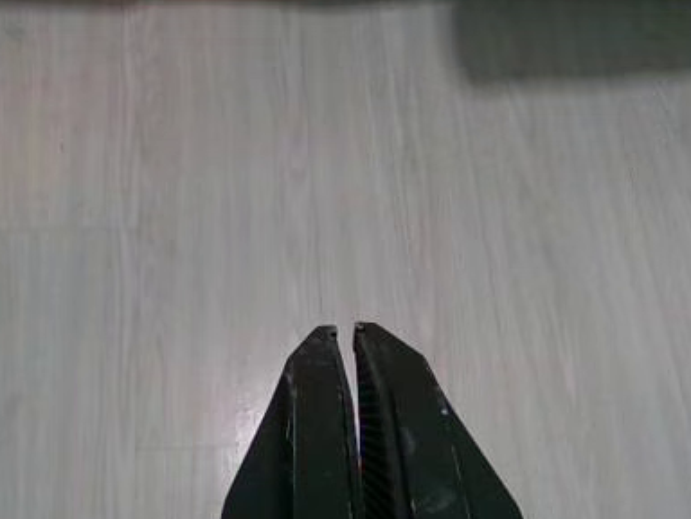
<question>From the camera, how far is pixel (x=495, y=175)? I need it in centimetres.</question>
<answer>I'd say 81 centimetres.</answer>
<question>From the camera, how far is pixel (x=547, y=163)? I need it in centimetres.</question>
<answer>I'd say 83 centimetres.</answer>
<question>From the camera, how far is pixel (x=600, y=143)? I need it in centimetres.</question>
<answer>I'd say 85 centimetres.</answer>
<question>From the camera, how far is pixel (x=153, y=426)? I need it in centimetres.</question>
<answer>I'd say 66 centimetres.</answer>
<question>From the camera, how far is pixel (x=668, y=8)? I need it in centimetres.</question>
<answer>I'd say 94 centimetres.</answer>
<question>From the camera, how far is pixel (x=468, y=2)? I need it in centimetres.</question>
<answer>I'd say 90 centimetres.</answer>
